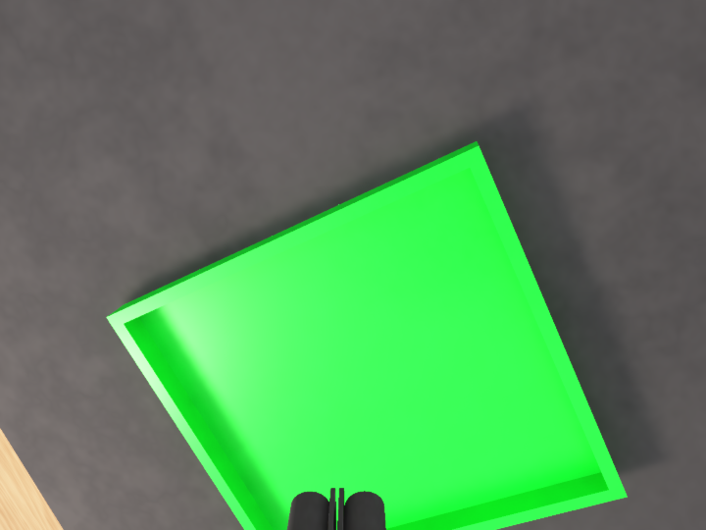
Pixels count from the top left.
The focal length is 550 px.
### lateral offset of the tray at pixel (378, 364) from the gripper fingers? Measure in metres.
It's 0.016 m to the right.

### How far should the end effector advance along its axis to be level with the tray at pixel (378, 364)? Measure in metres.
About 0.124 m, forward only.

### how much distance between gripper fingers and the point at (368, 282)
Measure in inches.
5.0 in.

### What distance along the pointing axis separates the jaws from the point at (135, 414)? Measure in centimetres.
14.9 cm along the approach axis.

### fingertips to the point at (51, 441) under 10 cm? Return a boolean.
false

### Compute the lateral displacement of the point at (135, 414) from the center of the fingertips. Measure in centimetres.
About 12.2 cm to the left.

